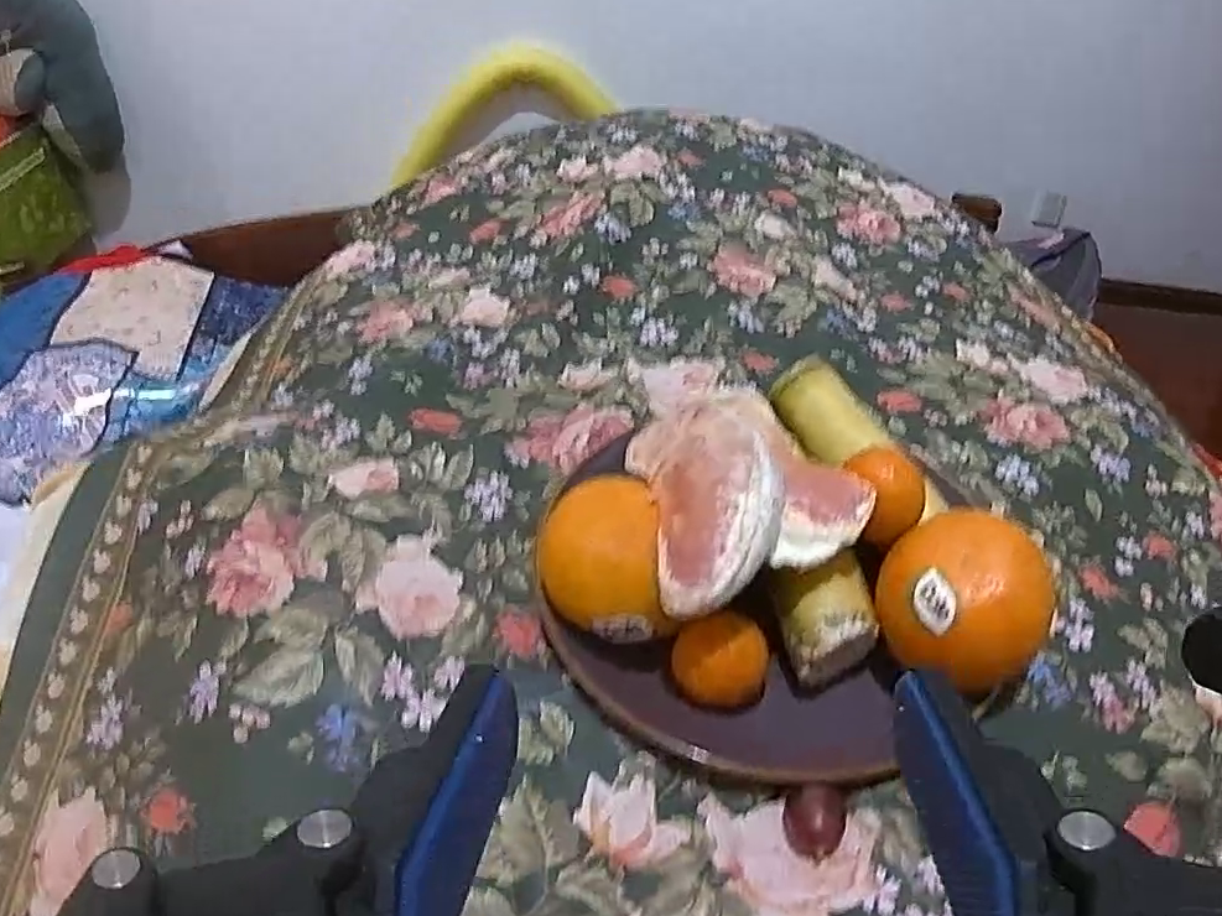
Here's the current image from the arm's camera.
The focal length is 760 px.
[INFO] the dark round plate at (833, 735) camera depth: 254 millimetres
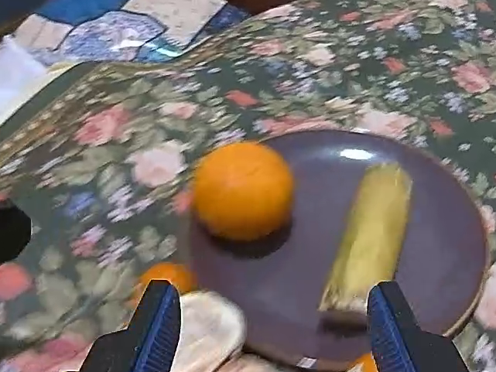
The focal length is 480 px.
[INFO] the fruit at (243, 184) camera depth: 284 millimetres
